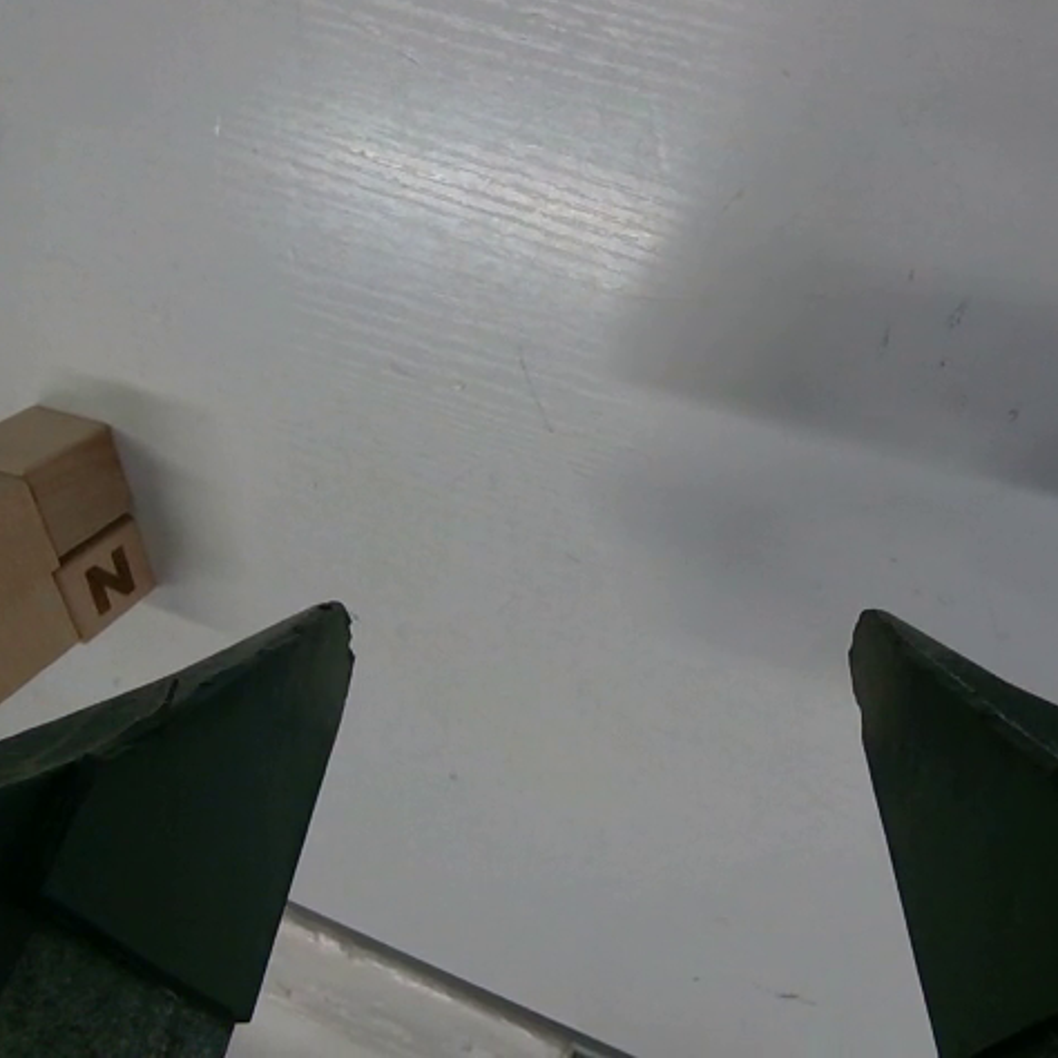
Is the orange-brown block at pixel [103, 579] too wide to be grasped by fingers that can open only to 10 millimetres? Write 1 for yes and 0 for no. -> 1
For the pale tan block at pixel [59, 454] to end up horizontally centred in the image, which way sideways does it need to move? -> right
